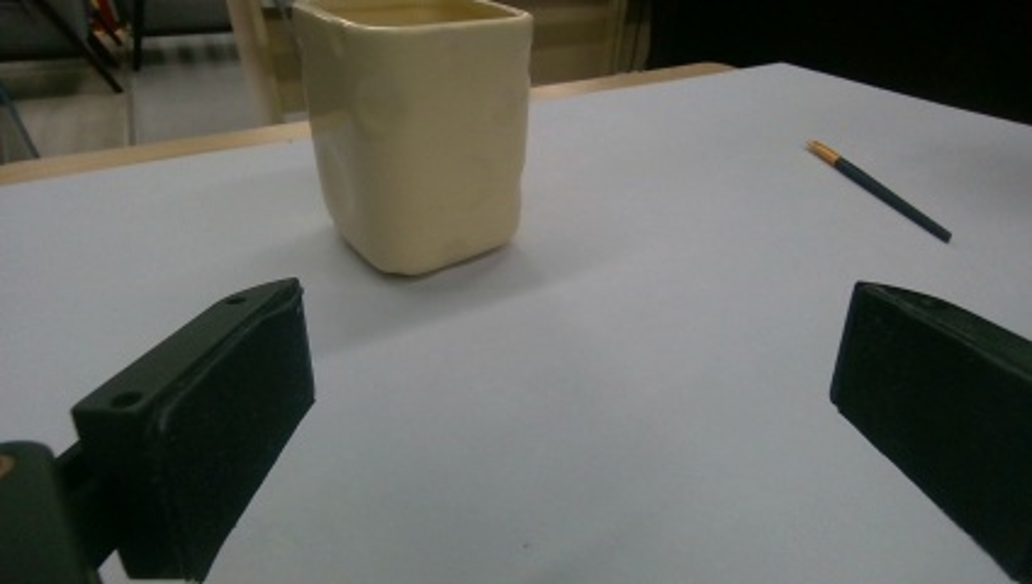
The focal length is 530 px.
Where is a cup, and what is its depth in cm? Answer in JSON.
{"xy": [414, 64], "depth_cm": 19.1}
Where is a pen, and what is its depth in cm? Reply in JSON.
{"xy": [814, 147], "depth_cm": 41.3}
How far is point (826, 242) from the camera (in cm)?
30.4
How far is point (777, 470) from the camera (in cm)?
17.6
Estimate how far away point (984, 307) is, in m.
0.258
